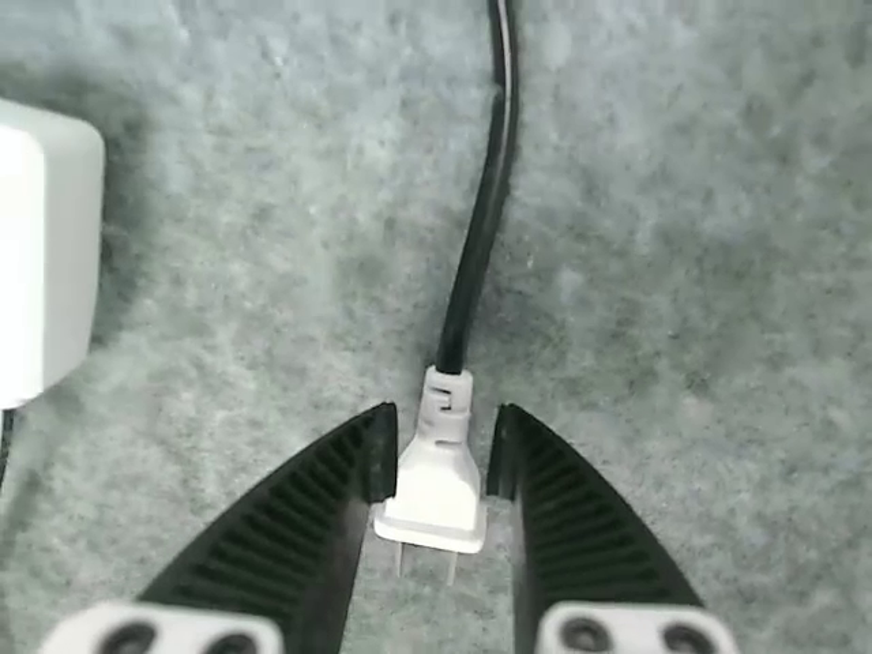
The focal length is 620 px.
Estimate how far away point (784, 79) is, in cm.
11.6
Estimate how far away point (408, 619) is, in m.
0.159
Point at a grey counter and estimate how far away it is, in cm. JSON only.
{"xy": [681, 203], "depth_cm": 12.3}
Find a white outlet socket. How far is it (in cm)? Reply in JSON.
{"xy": [42, 258], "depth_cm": 10.9}
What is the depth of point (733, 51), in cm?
11.5
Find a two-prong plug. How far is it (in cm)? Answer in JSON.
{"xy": [432, 477], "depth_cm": 12.4}
